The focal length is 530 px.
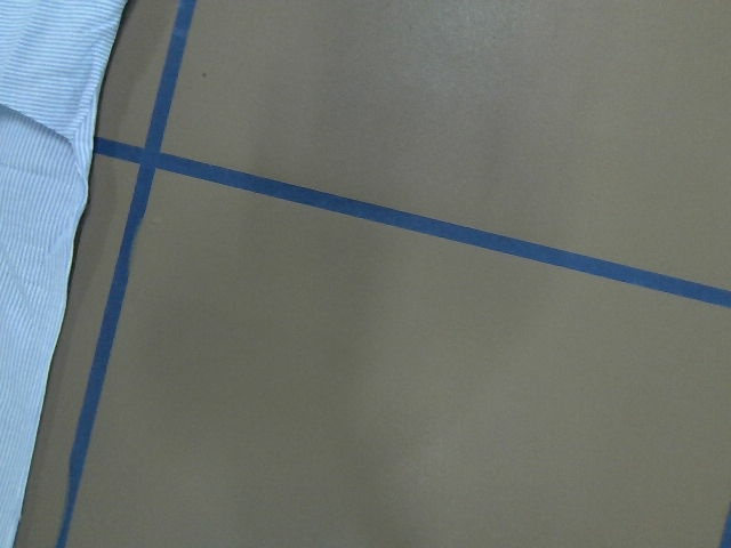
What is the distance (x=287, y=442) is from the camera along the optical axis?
0.324 metres

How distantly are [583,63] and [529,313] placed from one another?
0.508 ft

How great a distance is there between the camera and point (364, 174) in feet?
1.053

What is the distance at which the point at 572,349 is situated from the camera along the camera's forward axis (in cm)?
32.2

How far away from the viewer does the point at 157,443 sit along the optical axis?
0.325 m

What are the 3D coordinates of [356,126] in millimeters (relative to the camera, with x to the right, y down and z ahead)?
(-6, -89, 321)

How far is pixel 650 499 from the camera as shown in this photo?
1.062 ft

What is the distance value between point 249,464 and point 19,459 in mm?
141

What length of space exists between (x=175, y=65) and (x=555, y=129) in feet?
0.768

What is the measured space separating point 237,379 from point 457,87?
223 millimetres

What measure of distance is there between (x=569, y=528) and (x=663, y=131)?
24.9cm

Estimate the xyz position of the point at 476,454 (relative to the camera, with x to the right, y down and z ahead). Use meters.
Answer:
(0.067, 0.112, 0.324)

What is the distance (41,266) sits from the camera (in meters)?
0.322

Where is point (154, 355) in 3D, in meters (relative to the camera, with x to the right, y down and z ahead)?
(-0.130, 0.051, 0.324)

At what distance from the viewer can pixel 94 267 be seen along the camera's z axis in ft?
1.059

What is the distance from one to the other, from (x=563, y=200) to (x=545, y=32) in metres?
0.102

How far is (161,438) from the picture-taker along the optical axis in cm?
32.5

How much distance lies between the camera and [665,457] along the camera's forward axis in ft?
1.060
